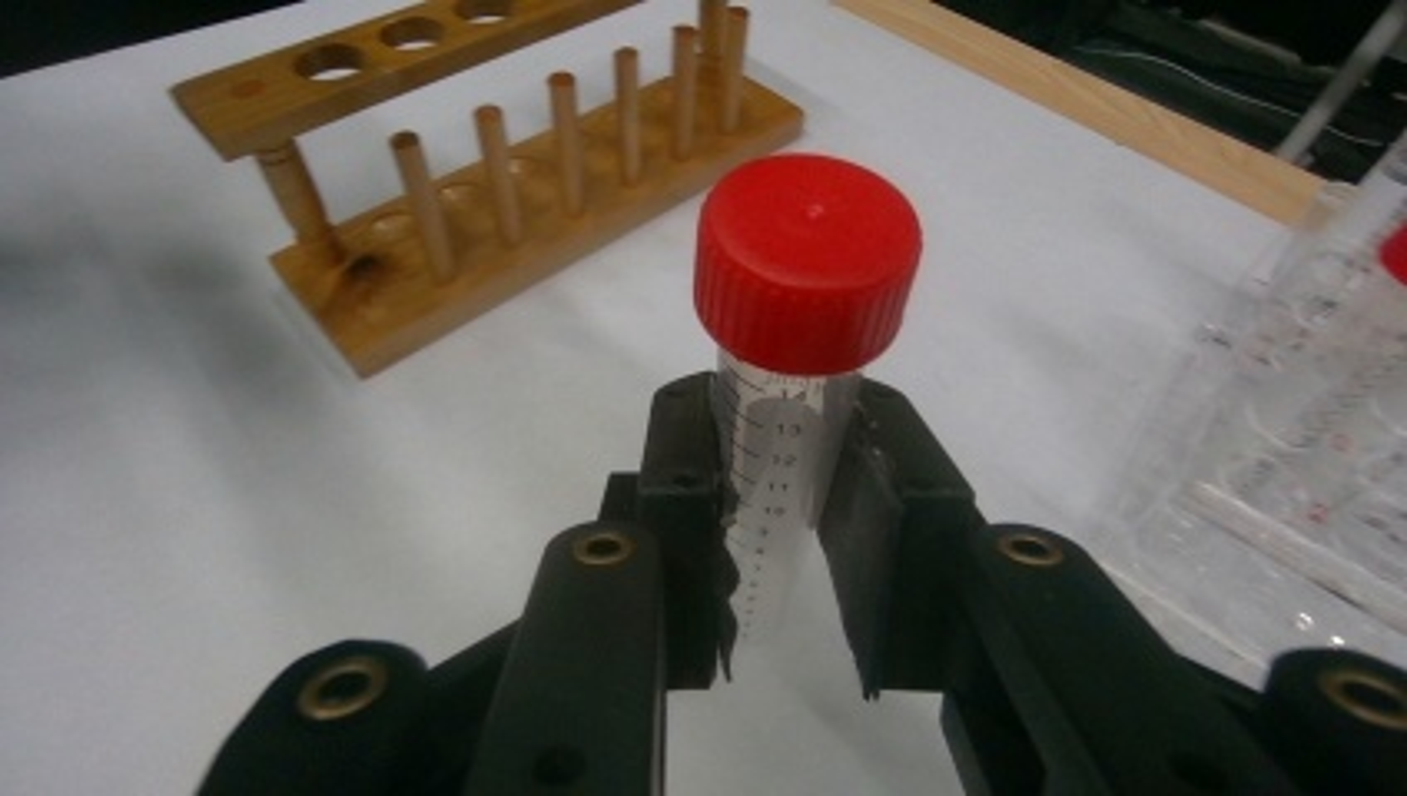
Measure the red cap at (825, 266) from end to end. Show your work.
Real size ~ 1.7 cm
Edges: (696, 258), (915, 272)
Apparent size = sqrt((915 - 696)**2 + (272 - 258)**2) = 219 px
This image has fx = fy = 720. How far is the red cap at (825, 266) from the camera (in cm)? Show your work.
Distance from the camera = focal length * real size / apparent size = 720 * 1.7 / 219 = 5.6 cm
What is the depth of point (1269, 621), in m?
0.17
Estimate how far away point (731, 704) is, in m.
0.20
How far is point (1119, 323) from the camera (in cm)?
29.4
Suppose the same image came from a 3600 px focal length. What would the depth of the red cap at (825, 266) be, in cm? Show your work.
Distance from the camera = focal length * real size / apparent size = 3600 * 1.7 / 219 = 27.9 cm
